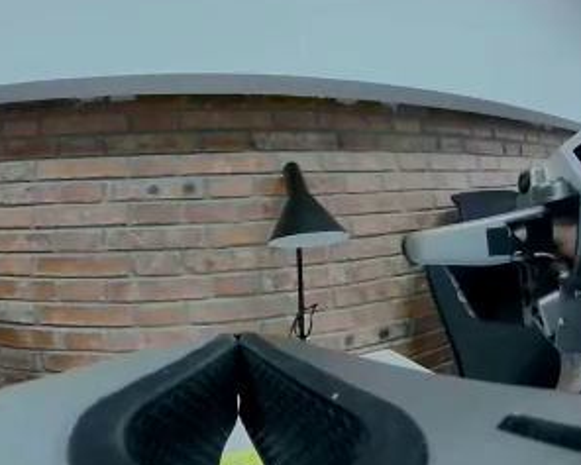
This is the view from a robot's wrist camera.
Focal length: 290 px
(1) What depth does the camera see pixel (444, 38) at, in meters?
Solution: Somewhere near 0.772 m.
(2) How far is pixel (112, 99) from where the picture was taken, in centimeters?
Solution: Somewhere near 60.3 cm.
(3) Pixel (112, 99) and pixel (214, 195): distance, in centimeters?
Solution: roughly 36.3 cm
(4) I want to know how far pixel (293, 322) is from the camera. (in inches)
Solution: Depth: 29.3 in.
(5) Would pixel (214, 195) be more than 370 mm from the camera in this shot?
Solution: Yes.
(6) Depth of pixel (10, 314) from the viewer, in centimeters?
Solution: Close to 52.0 cm.
